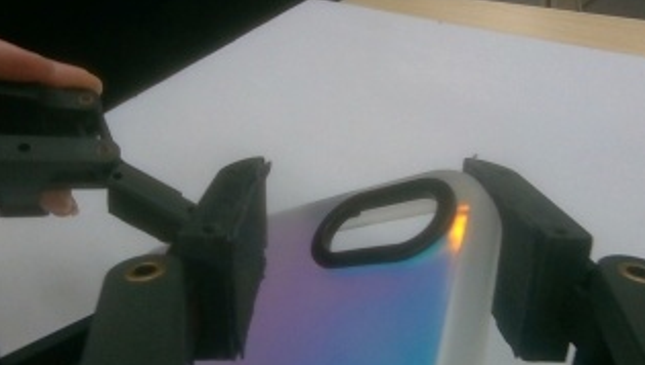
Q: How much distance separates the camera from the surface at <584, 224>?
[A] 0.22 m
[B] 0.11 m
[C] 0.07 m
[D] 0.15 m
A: [A] 0.22 m
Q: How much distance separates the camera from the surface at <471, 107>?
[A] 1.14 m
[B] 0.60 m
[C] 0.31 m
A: [C] 0.31 m
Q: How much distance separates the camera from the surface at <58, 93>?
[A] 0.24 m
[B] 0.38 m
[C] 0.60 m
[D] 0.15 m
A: [D] 0.15 m
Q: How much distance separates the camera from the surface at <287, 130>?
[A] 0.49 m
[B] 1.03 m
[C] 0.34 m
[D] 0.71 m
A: [C] 0.34 m
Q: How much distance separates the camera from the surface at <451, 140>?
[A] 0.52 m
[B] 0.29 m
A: [B] 0.29 m
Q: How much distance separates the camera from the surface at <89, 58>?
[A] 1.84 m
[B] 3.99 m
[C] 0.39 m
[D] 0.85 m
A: [D] 0.85 m
